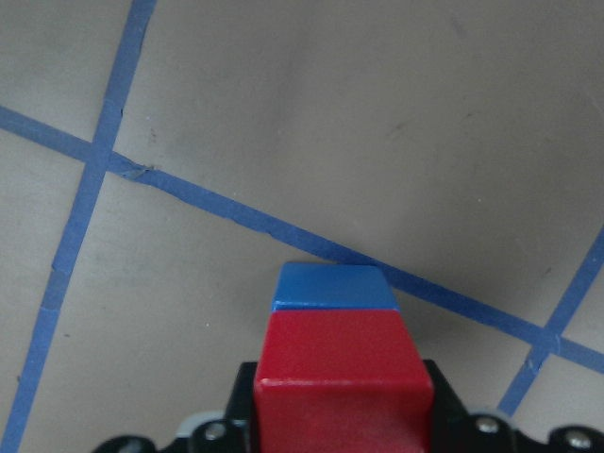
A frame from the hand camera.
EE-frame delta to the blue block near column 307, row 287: Left by 1 cm, then up by 3 cm, then forward by 2 cm
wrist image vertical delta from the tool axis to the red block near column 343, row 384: Up by 2 cm
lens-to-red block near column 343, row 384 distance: 12 cm
